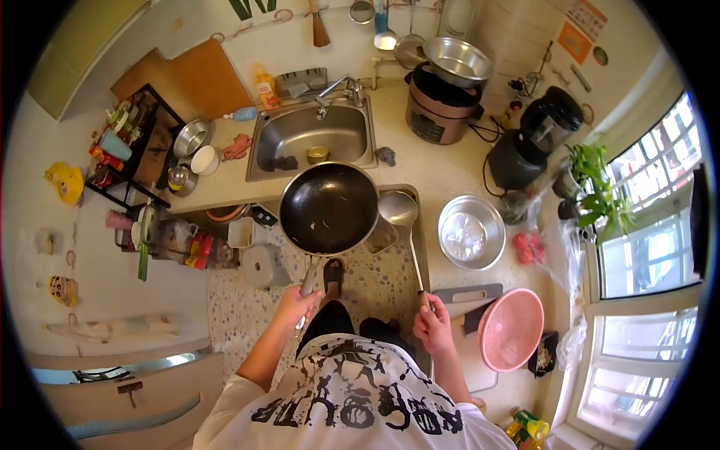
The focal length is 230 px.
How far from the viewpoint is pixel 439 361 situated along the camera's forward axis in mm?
415

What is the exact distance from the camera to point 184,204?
3.246ft

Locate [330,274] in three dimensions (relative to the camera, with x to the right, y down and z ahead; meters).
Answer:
(-0.157, 0.368, 1.520)

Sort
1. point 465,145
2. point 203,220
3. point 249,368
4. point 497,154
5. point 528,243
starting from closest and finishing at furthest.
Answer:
point 249,368, point 528,243, point 497,154, point 465,145, point 203,220

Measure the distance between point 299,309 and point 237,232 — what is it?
48.77 inches

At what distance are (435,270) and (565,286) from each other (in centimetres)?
52.7

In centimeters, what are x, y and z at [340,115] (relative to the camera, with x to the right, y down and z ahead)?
(-7.2, -54.9, 113.7)

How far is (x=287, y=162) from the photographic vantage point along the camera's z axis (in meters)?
1.096

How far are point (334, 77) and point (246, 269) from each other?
1.316 meters

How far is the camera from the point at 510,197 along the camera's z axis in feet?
2.448

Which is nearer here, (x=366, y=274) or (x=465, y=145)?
(x=465, y=145)

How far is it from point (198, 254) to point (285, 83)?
3.926 ft

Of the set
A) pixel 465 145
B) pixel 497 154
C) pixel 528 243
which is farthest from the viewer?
pixel 465 145

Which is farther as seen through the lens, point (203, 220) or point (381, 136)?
point (203, 220)

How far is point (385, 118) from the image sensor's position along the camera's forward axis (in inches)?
37.55

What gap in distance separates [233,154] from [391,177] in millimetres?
716

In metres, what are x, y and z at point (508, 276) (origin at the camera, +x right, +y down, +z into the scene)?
(0.588, 0.218, 0.726)

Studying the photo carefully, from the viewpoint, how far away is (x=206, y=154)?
89.2cm

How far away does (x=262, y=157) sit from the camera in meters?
1.139

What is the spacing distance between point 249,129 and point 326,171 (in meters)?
0.595

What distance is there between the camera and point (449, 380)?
389 mm

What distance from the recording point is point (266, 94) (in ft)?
3.019

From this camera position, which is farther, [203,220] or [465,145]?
[203,220]
